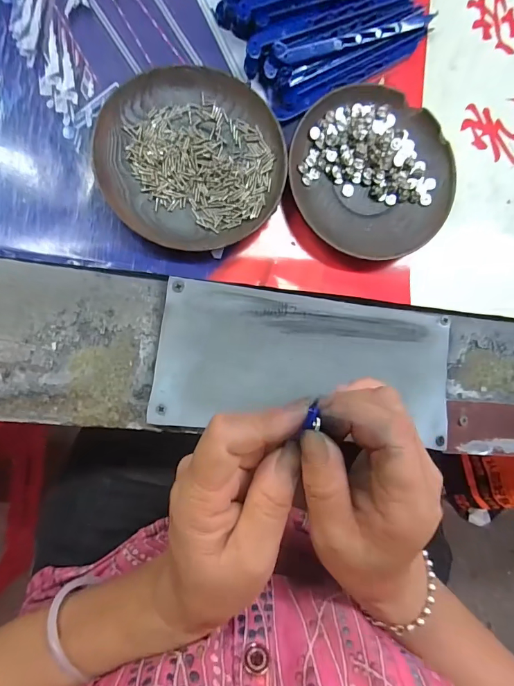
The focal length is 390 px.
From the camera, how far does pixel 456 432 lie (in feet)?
0.907

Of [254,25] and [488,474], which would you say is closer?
[254,25]

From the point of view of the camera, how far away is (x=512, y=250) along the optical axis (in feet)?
0.957

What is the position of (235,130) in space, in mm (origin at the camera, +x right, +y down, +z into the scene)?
(-14, -140, 258)

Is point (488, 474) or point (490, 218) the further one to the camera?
point (488, 474)

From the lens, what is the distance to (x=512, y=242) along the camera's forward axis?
0.292 metres

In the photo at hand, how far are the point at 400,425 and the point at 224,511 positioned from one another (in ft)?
0.298

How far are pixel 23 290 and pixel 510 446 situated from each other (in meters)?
0.348

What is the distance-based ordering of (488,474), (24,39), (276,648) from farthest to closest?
(488,474)
(24,39)
(276,648)

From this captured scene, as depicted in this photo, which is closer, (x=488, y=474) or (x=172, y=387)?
(x=172, y=387)

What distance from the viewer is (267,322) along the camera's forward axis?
0.835ft

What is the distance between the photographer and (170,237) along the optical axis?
24.5cm

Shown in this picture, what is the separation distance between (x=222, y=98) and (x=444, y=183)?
0.527 ft

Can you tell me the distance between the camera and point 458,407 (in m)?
0.279

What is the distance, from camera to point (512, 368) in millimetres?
290

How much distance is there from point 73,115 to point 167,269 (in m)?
0.116

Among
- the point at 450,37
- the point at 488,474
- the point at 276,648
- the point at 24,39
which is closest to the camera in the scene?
the point at 276,648

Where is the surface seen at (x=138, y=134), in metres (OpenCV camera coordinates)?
(-0.075, -0.131, 0.246)

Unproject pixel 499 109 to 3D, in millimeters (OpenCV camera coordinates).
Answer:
(181, -174, 292)

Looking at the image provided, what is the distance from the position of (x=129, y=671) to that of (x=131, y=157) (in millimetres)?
292

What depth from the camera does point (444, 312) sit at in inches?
10.86

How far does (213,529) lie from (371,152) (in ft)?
0.822

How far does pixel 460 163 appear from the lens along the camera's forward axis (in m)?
0.287
